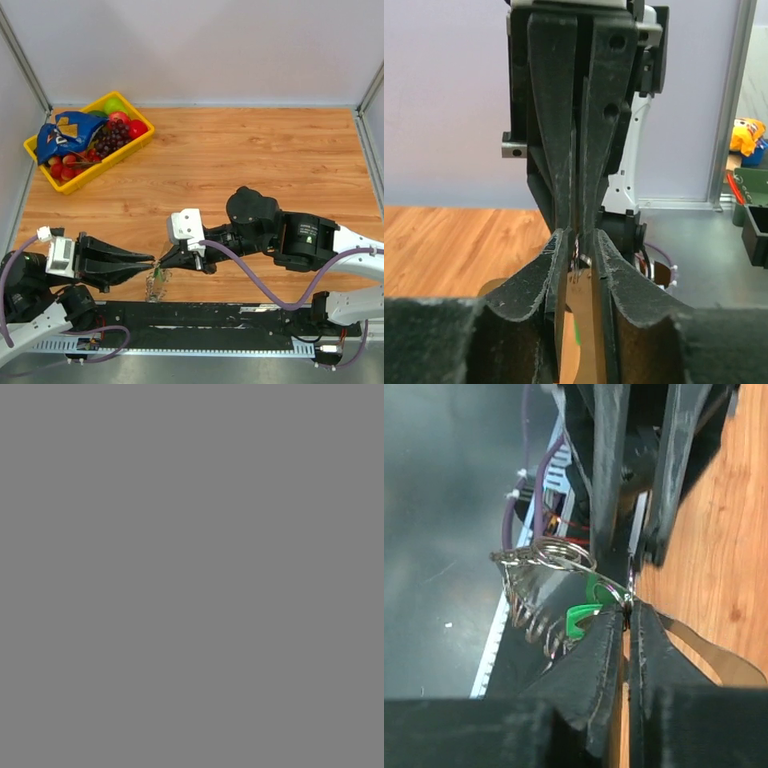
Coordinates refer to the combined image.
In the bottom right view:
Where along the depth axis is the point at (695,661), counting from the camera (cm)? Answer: The point at (695,661) sits 47.2cm from the camera.
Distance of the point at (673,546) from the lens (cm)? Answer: The point at (673,546) lies at roughly 52.4cm from the camera.
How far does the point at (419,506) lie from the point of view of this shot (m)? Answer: From the viewpoint of this photo, the point at (419,506) is 0.541m away.
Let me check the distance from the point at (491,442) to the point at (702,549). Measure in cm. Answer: As the crow flies, the point at (491,442) to the point at (702,549) is 28.2cm.
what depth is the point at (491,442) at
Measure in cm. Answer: Seen from the camera, the point at (491,442) lies at a depth of 57.3cm.
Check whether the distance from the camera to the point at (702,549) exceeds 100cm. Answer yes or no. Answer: No.
